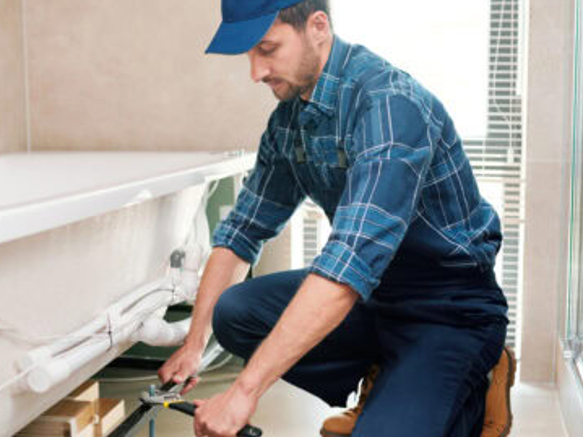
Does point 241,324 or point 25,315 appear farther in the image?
point 241,324

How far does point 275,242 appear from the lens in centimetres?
292

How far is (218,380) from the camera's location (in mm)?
2653

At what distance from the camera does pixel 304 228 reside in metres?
3.02

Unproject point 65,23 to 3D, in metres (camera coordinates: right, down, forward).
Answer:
(-0.81, -0.70, 3.02)

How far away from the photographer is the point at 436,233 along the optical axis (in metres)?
1.72

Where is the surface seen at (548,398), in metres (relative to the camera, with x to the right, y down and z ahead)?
(0.78, 0.55, 2.58)

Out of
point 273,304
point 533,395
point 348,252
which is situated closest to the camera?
point 348,252

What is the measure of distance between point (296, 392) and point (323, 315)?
1249 mm

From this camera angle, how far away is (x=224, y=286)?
5.96 feet

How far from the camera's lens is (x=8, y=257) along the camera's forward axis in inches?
55.1

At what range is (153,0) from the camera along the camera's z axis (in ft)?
9.63

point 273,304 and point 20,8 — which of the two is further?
point 20,8

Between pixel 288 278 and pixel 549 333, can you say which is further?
pixel 549 333

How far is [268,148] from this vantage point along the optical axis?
186 cm

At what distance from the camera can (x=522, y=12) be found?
279 centimetres

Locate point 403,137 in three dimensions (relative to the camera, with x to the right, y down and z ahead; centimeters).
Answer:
(19, -14, 145)

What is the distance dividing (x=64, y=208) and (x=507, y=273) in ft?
6.10

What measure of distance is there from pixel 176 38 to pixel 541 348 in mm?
1610

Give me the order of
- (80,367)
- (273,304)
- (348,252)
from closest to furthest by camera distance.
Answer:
1. (348,252)
2. (80,367)
3. (273,304)

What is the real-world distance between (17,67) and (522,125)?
5.83 ft

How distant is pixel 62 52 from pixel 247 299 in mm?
1495

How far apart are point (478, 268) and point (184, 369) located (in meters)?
0.64
